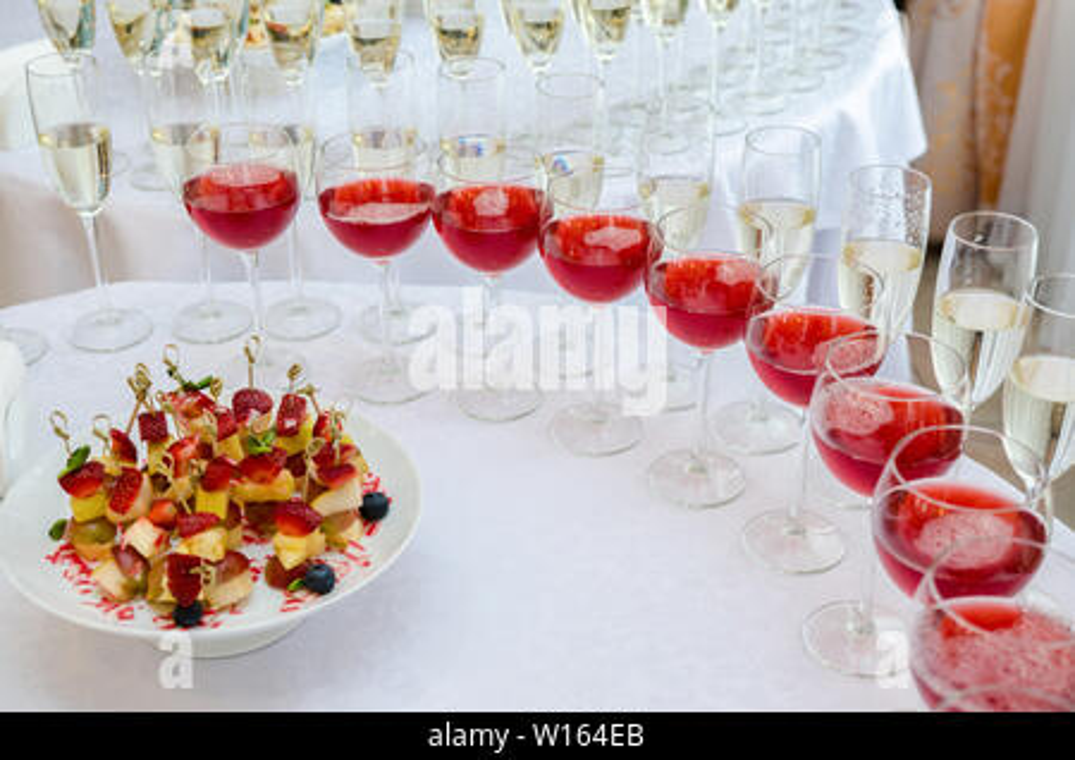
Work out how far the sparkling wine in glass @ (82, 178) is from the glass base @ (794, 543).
54.1 cm
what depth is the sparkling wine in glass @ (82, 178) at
130.4 cm
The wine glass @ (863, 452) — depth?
99.9 cm
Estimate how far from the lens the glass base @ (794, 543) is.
109.1 cm
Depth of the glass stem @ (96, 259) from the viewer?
134.8 cm
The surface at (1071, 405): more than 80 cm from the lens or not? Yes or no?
yes
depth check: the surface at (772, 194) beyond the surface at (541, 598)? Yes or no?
yes
